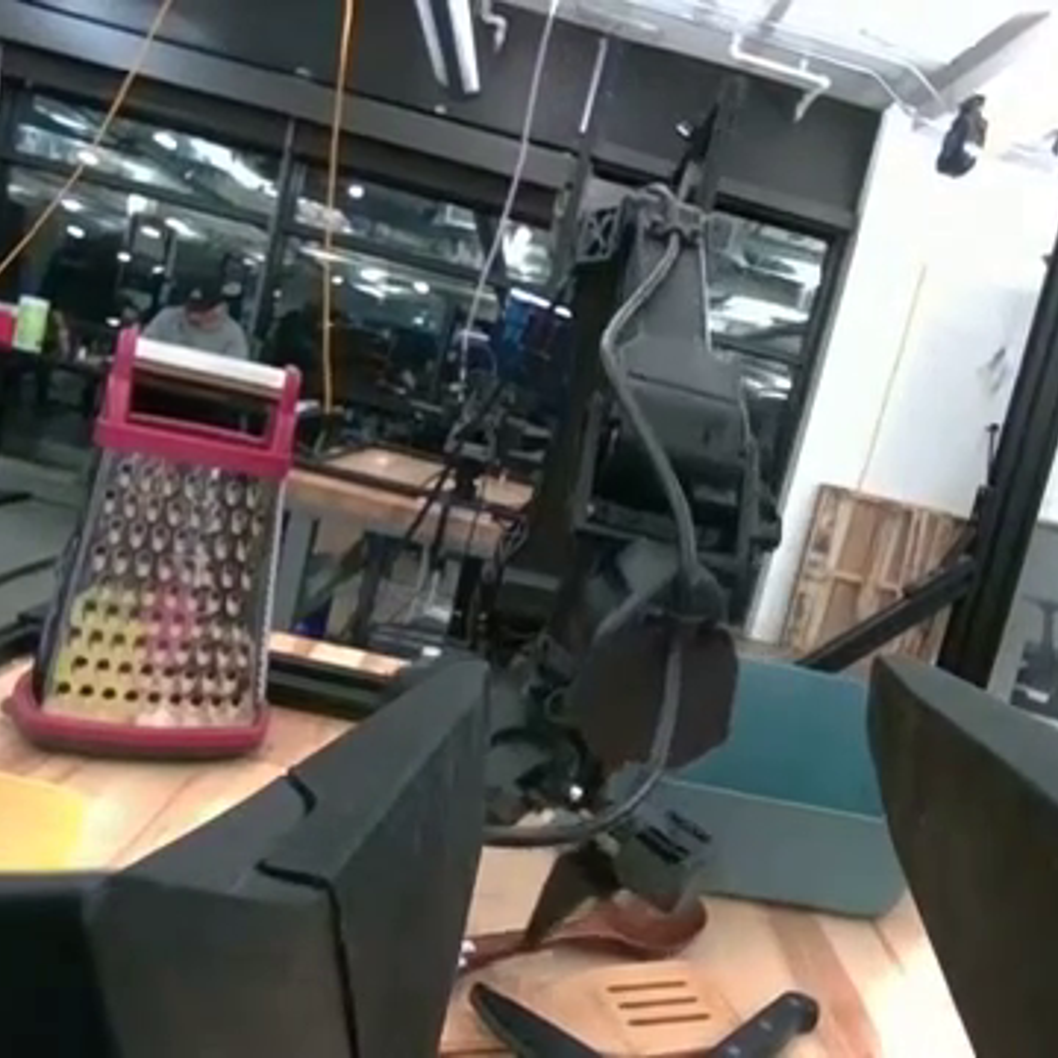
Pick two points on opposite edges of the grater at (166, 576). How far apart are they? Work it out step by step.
Real span ~ 25.4 cm
Edge pixels: (128, 752), (214, 356)
Apparent span = sqrt((214 - 128)**2 + (752 - 356)**2) = 405 px
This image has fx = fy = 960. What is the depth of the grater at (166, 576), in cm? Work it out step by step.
Depth = focal length * real span / apparent span = 960 * 25.4 / 405 = 60.2 cm
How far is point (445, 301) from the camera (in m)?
4.628
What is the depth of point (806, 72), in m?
4.547
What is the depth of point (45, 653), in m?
0.587
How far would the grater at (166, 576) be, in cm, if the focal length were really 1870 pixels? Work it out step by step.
Depth = focal length * real span / apparent span = 1870 * 25.4 / 405 = 117.3 cm
